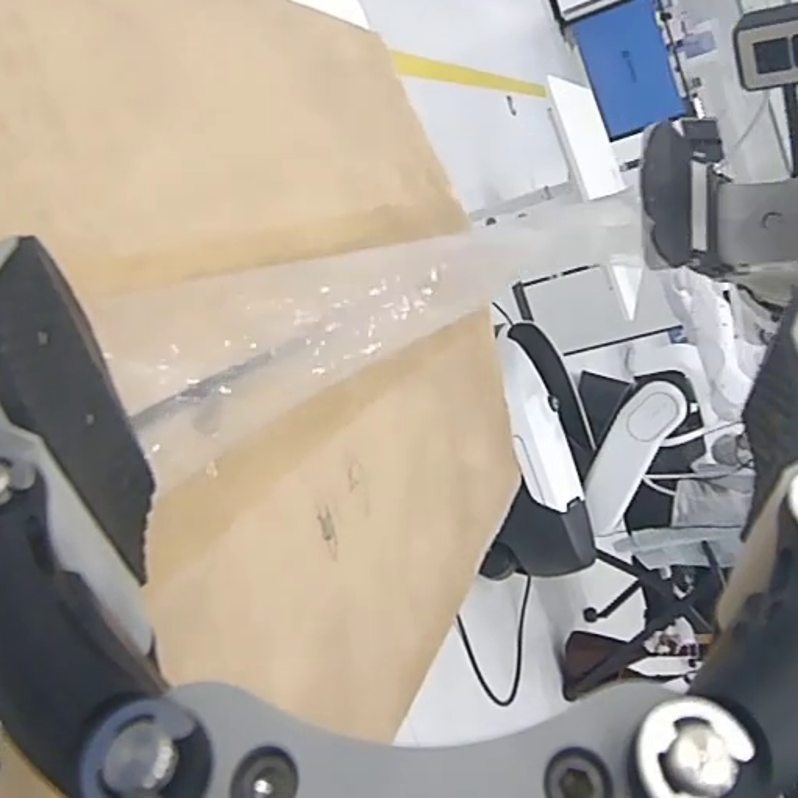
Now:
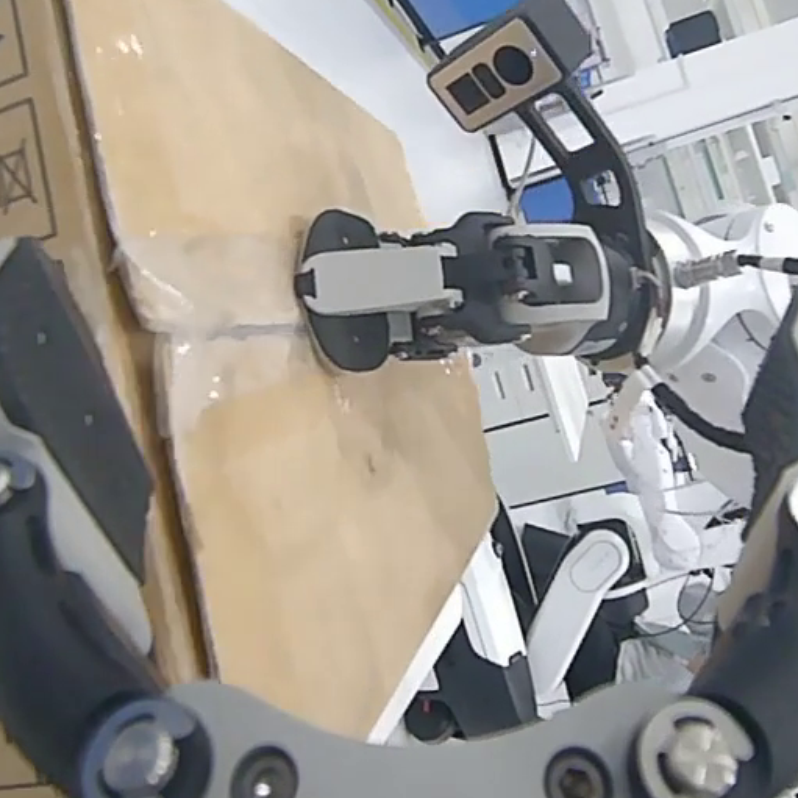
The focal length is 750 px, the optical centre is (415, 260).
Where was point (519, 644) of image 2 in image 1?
[577, 489]
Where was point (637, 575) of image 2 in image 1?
[695, 424]
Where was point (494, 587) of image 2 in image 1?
[550, 438]
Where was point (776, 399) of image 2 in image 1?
on the gripper
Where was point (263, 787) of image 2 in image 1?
on the gripper
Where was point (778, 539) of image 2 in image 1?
on the gripper
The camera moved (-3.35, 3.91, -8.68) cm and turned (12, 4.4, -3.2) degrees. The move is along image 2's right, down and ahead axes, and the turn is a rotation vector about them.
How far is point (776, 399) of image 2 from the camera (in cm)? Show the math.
Match in image 1: it moves with the camera, so can't triangulate
Depth ≈ 10.6 cm
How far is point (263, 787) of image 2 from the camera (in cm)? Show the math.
Match in image 1: it moves with the camera, so can't triangulate
Depth ≈ 6.3 cm
